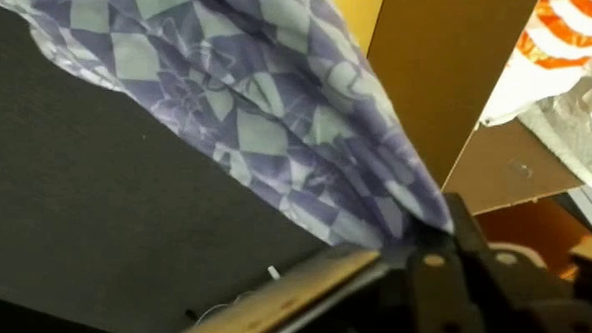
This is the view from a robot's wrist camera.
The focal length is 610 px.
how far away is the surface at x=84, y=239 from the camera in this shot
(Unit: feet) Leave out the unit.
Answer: 7.7
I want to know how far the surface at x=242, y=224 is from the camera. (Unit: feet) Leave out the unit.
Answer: 8.5
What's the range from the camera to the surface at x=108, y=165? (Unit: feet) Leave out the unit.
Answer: 6.8
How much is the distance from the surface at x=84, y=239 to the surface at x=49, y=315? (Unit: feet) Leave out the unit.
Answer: 1.8
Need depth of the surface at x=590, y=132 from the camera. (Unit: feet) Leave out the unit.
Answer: 3.1
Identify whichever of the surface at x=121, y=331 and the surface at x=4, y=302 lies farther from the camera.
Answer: surface at x=121, y=331
